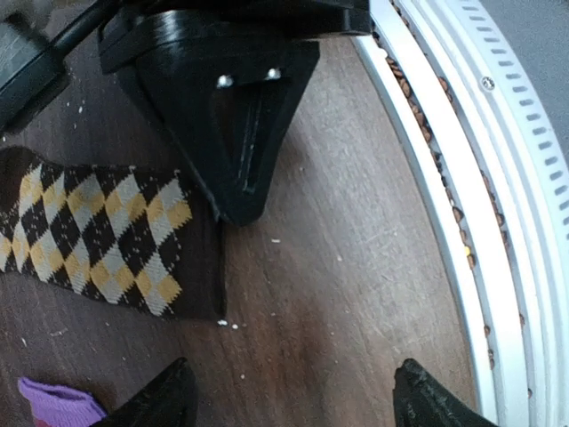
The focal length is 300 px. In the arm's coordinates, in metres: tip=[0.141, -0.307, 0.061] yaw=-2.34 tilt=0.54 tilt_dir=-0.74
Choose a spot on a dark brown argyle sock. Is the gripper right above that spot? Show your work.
Dark brown argyle sock: at (123, 236)
Where the gripper would land: (297, 337)
Offset right in the picture ~ -0.097 m
Offset up in the picture ~ 0.051 m
Picture right, in the arm's axes = (cos(yaw), sin(yaw)) = (cos(-2.34), sin(-2.34)) = (-0.696, -0.718)
Picture up, in the arm's axes = (-sin(yaw), cos(yaw)) = (0.718, -0.696)
Move = offset right * picture right + offset up * picture up = -0.097 * (-0.696, -0.718) + 0.051 * (0.718, -0.696) = (0.104, 0.034) m
Target = tip + move = (0.141, -0.307) + (0.104, 0.034) = (0.245, -0.273) m
Distance to move = sqrt(0.104**2 + 0.034**2) = 0.109 m
Lined up (within 0.02 m)? 0.109 >= 0.02, so no
